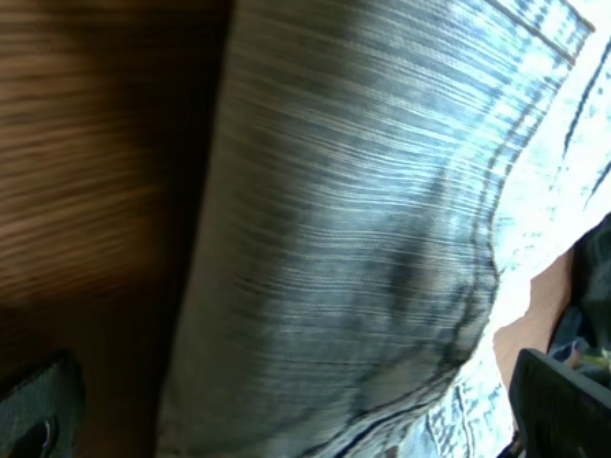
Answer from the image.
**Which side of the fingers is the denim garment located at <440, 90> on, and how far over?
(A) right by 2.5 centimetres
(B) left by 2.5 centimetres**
(A)

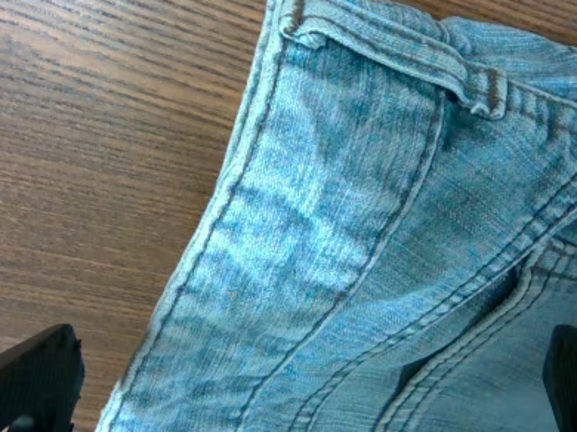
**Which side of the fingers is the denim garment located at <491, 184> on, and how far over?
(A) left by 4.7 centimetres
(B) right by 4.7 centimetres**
(B)

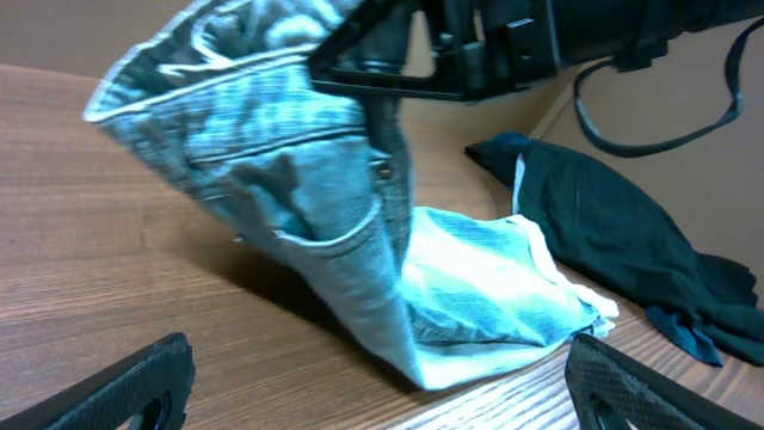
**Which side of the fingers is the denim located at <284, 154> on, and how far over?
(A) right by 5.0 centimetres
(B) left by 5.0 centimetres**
(B)

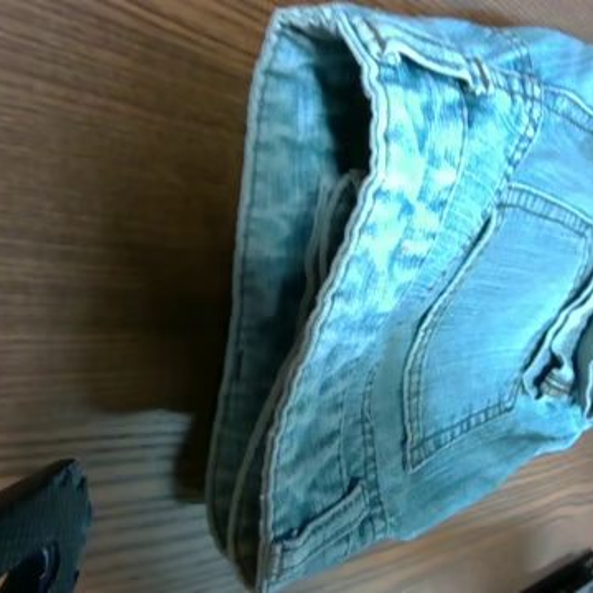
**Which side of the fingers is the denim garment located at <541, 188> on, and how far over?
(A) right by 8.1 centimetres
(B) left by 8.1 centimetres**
(A)

